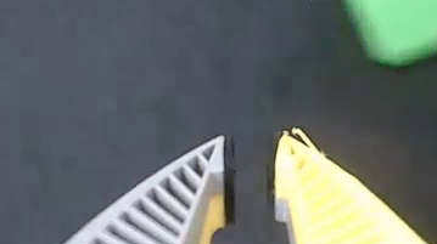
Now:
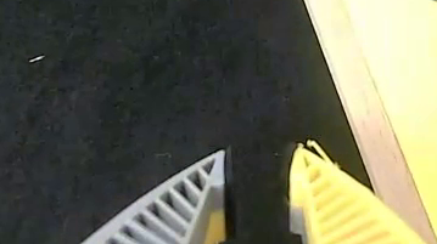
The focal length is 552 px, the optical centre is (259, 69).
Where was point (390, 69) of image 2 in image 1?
out of view
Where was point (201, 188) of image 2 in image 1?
on the gripper
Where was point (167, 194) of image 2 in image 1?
on the gripper
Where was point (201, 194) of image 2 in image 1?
on the gripper
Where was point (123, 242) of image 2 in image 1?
on the gripper
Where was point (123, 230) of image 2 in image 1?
on the gripper
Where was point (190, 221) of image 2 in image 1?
on the gripper
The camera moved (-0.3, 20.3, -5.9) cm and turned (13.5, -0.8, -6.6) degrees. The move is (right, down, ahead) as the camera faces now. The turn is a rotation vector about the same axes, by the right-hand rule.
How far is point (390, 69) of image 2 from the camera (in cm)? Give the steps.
Same point in image 1: out of view, so can't triangulate
Depth ≈ 16.2 cm
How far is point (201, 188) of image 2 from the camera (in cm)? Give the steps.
Same point in image 1: it moves with the camera, so can't triangulate
Depth ≈ 11.7 cm
